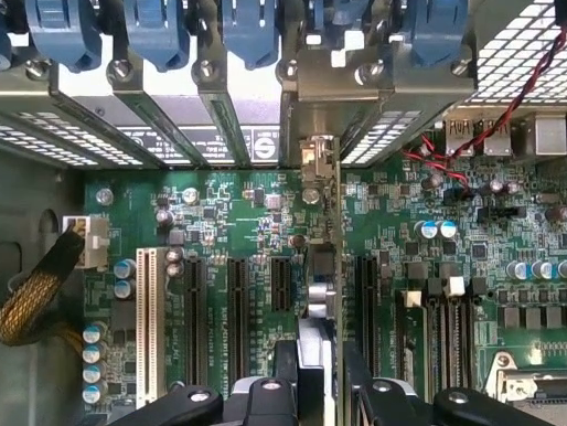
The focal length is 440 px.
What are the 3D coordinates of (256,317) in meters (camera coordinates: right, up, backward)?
(-0.013, -0.050, -0.208)

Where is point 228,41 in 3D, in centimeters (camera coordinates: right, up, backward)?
(-1.2, 3.7, -9.4)

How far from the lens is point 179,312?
0.21 m

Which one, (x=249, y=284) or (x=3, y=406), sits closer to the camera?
(x=3, y=406)

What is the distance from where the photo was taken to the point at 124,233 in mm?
209

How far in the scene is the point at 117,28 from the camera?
100mm

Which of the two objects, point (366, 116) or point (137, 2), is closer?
point (137, 2)

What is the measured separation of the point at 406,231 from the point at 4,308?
16.9 centimetres

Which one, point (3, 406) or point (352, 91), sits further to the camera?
point (3, 406)

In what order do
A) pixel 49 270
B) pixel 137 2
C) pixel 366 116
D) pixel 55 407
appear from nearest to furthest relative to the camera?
pixel 137 2
pixel 366 116
pixel 49 270
pixel 55 407

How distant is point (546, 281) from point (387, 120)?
142mm

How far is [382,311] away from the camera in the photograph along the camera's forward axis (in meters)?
0.21

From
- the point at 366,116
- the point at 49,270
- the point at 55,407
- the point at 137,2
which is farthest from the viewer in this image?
the point at 55,407

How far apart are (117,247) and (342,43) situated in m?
0.15

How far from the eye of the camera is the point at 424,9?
0.09 meters

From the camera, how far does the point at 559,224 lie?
0.21m

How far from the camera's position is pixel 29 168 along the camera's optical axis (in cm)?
17.8

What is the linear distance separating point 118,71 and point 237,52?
0.03 m

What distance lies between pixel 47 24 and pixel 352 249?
156mm

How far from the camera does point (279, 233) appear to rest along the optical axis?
21.0 cm

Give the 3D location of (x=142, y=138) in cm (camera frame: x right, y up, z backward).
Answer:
(-5.0, 2.7, -15.5)

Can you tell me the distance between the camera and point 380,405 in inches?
3.83

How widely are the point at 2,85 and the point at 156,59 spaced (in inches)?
1.53
